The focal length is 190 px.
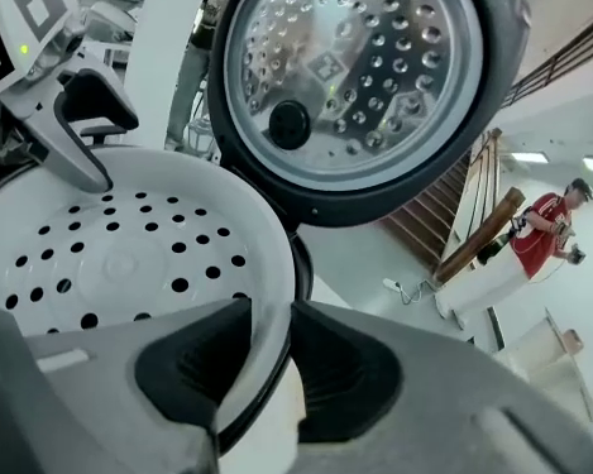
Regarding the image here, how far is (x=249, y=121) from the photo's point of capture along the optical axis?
0.577ft

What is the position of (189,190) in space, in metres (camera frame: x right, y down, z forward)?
(-0.103, -0.043, 0.162)

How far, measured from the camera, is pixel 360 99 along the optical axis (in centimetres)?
11.8

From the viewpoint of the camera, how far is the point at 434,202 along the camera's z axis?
94.81 inches

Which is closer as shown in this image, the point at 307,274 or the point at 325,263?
the point at 307,274

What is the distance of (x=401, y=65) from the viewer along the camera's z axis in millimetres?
91

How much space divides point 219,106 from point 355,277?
144.6 cm

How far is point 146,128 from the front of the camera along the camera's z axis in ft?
2.57

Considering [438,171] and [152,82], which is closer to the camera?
[438,171]

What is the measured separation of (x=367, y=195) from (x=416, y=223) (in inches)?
102.33

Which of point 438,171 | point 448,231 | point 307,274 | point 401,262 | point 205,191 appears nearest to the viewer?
point 438,171

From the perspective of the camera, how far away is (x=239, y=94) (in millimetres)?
165

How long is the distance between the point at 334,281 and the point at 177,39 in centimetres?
171.4

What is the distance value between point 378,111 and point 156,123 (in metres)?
1.24

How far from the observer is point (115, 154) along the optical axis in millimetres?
127

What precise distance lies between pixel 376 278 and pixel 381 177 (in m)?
1.55

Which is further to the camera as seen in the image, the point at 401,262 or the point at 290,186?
the point at 401,262

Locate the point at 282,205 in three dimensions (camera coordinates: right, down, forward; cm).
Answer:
(-1.4, -3.1, 18.6)

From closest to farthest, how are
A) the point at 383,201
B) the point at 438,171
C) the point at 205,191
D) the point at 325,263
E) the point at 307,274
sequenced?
the point at 438,171, the point at 383,201, the point at 205,191, the point at 307,274, the point at 325,263

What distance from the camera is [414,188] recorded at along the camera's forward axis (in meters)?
0.12

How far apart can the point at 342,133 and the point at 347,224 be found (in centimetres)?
7.4

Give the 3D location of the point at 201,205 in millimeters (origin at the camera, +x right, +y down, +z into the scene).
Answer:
(-89, -28, 165)

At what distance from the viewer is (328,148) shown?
150 millimetres
